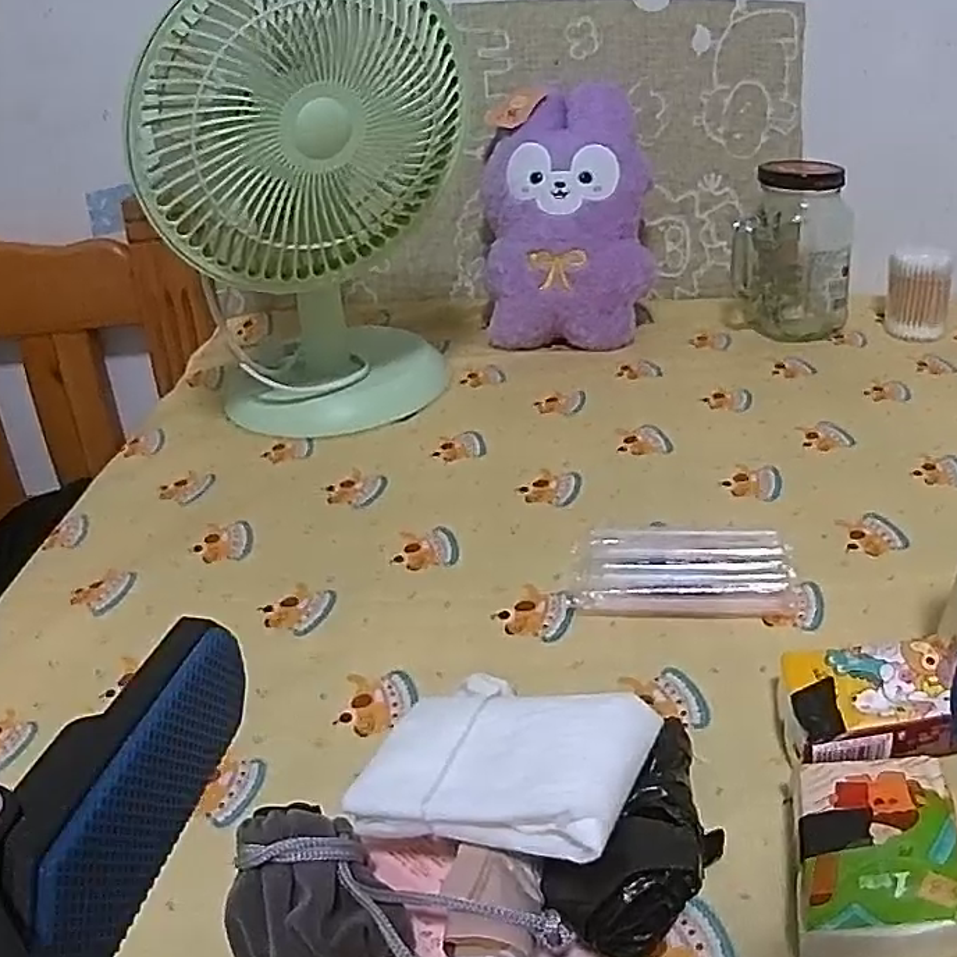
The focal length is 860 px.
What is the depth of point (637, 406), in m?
0.600
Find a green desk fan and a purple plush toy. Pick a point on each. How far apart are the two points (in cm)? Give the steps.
Green desk fan: pixel (292, 96), depth ≈ 44.7 cm
Purple plush toy: pixel (564, 184), depth ≈ 67.8 cm
Difference in the image plane ≈ 14.7 cm
Depth difference = 67.8 - 44.7 = 23.1 cm
Total distance = √(difference in the image plane² + depth difference²) = √(14.7² + 23.1²) = 27.4 cm
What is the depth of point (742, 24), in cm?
71.8
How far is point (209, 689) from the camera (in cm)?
10.0
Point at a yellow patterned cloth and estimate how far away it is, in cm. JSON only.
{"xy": [377, 566], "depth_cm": 43.1}
